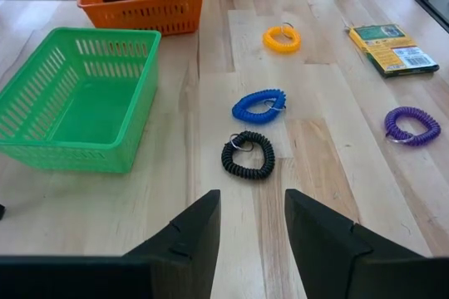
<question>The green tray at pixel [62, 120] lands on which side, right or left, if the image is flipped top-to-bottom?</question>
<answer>left</answer>
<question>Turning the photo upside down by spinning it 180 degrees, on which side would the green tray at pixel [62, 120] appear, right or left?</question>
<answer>right</answer>
